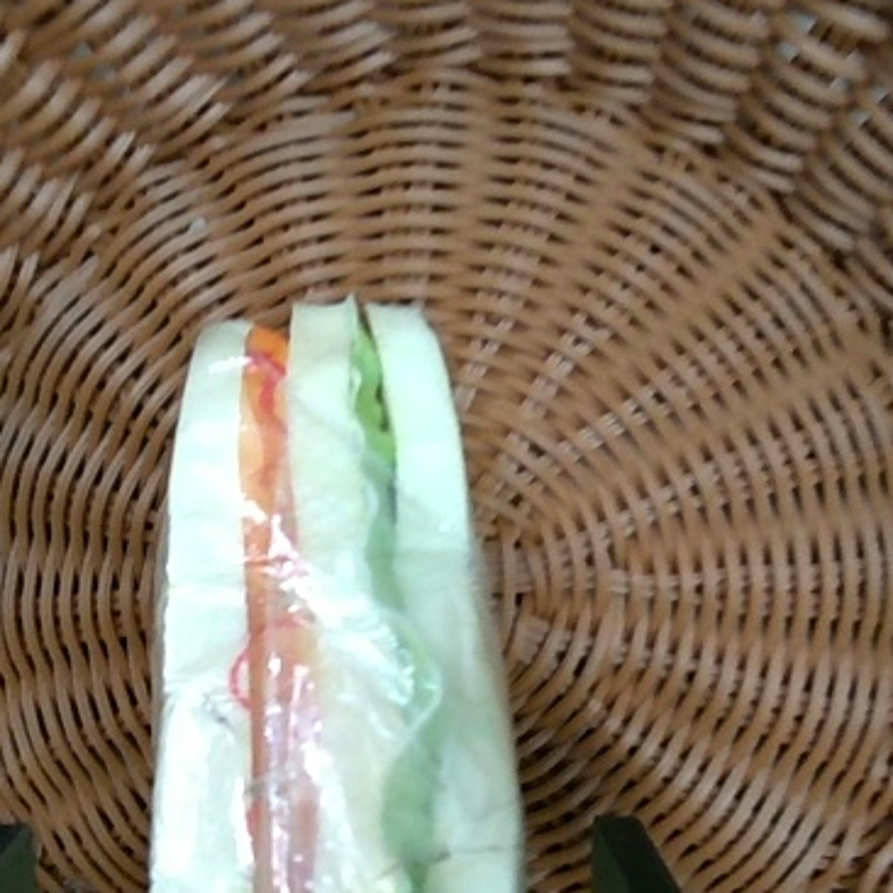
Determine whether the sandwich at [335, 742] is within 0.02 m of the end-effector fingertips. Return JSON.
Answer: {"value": false}
